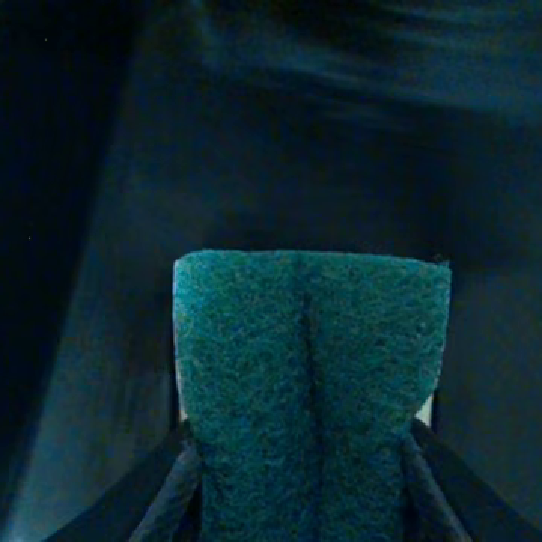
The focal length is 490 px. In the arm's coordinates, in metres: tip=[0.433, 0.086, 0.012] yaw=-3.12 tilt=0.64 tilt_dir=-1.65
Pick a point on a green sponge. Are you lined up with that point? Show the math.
Green sponge: pixel (306, 354)
Going straight down, the gripper lands at: (297, 444)
Offset right in the image ≈ 0.000 m
Offset up in the image ≈ 0.017 m
Image right, in the arm's axes = (cos(yaw), sin(yaw)) = (cos(-3.12), sin(-3.12)) = (-1.000, -0.022)
Image up, in the arm's axes = (-sin(yaw), cos(yaw)) = (0.022, -1.000)
Move = offset right × image right + offset up × image up = 0.000 × (-1.000, -0.022) + 0.017 × (0.022, -1.000) = (0.000, -0.017) m
Goal = tip + move = (0.433, 0.086) + (0.000, -0.017) = (0.433, 0.069) m
Distance to move = √(0.000² + (-0.017)²) = 0.017 m
Lined up (within 0.02 m)? 0.017 < 0.02, so yes
